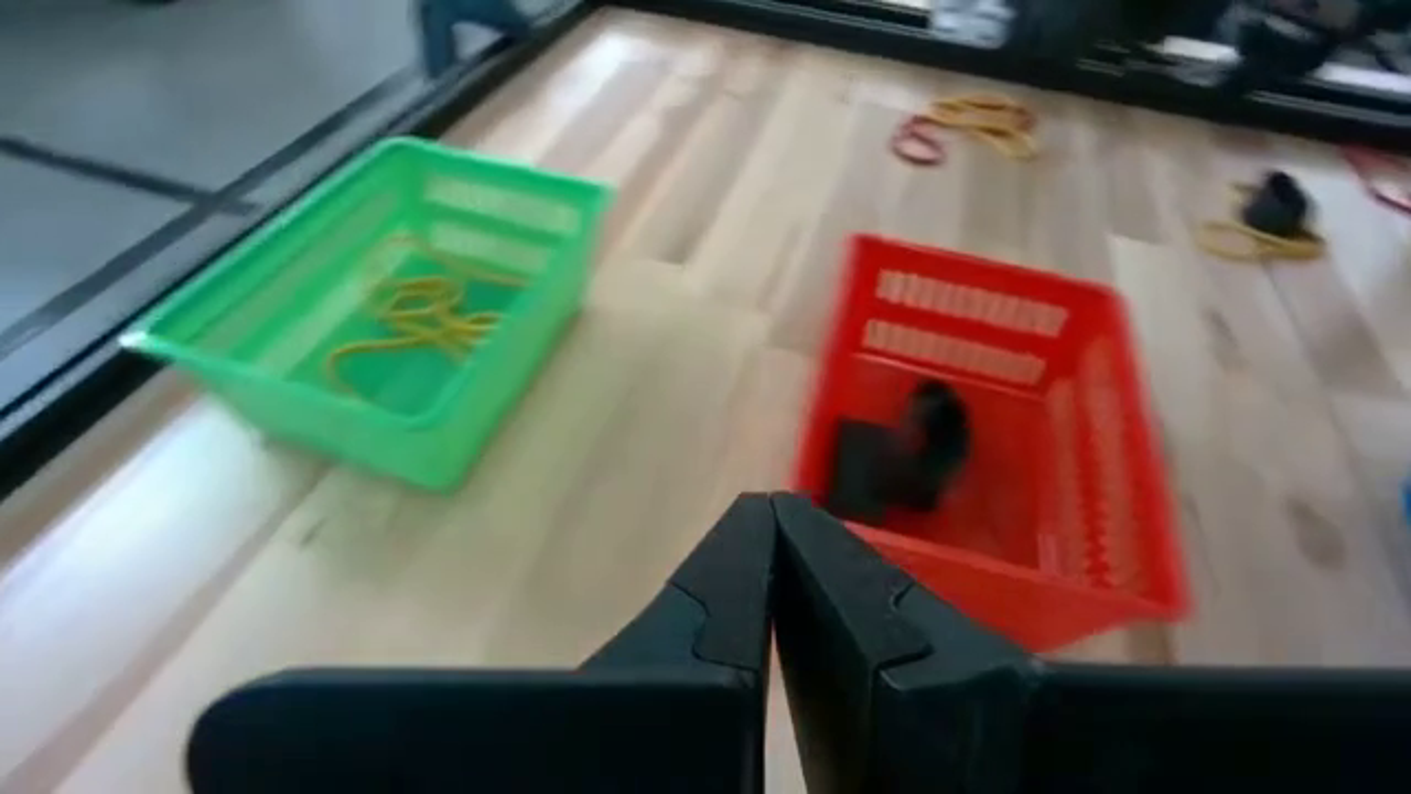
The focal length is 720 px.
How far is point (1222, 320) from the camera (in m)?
0.374
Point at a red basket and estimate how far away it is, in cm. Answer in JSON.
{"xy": [1046, 550], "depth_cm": 26.5}
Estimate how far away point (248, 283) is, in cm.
26.6
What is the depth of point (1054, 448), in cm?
29.1
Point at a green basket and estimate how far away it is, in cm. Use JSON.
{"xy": [252, 327], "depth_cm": 27.1}
